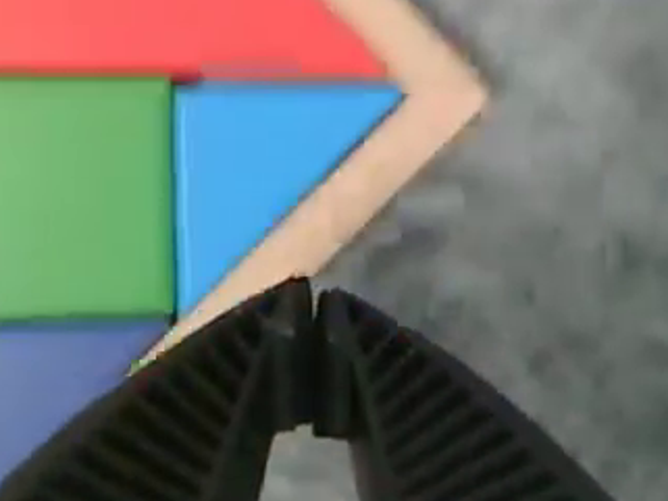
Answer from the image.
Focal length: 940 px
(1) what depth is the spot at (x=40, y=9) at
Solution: Approximately 134 millimetres.
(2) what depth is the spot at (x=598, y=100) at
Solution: Approximately 154 millimetres.
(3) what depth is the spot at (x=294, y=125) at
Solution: Approximately 141 millimetres.
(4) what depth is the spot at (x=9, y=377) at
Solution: Approximately 142 millimetres.
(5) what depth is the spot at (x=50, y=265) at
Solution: Approximately 138 millimetres.
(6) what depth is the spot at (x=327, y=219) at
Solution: Approximately 145 millimetres.
